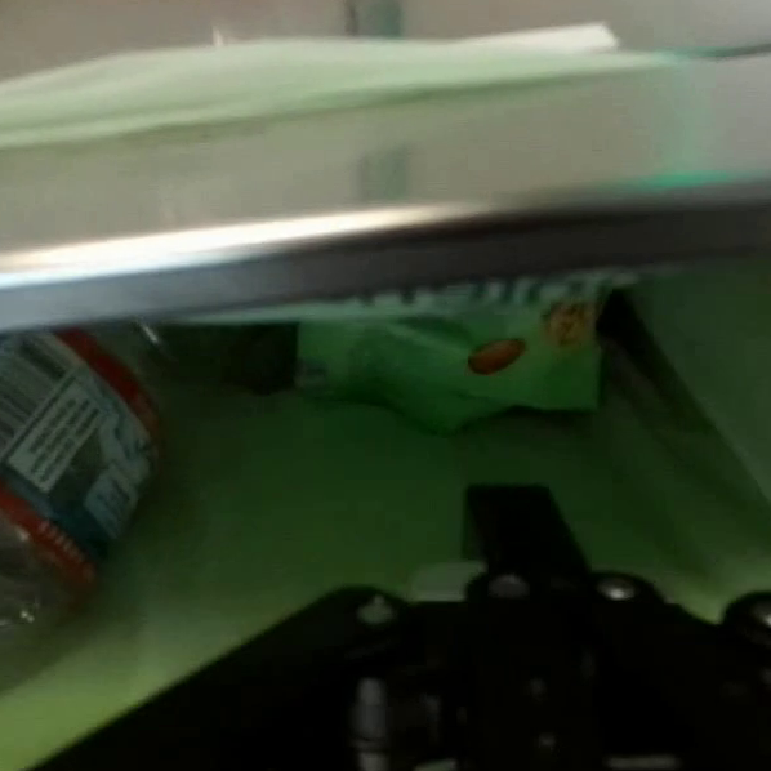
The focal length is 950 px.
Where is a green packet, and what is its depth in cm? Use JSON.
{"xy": [463, 366], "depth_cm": 24.3}
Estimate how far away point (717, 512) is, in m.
0.20
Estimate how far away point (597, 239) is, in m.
0.09
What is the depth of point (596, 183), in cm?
8.9
